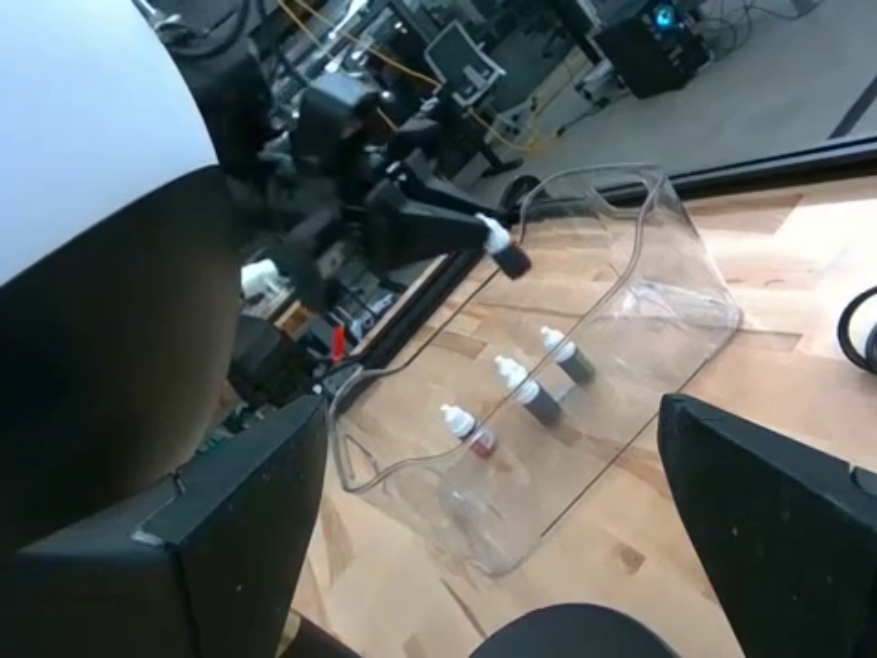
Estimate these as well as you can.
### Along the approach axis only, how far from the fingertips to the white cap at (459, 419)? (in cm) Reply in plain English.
The approach-axis offset between the TCP and the white cap at (459, 419) is 29.8 cm.

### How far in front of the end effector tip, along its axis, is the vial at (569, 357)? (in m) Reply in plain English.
The along-axis distance from the fingertips to the vial at (569, 357) works out to 0.282 m.

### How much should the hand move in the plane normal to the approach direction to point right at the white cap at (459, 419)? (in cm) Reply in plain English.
The sideways and vertical offset from the gripper's axis to the white cap at (459, 419) is 0.5 cm to the left and 16.6 cm down.

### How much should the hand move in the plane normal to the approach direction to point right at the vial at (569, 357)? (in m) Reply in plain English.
To line the gripper up with the vial at (569, 357) in its own frame, it should move 0.070 m to the right and 0.109 m down.

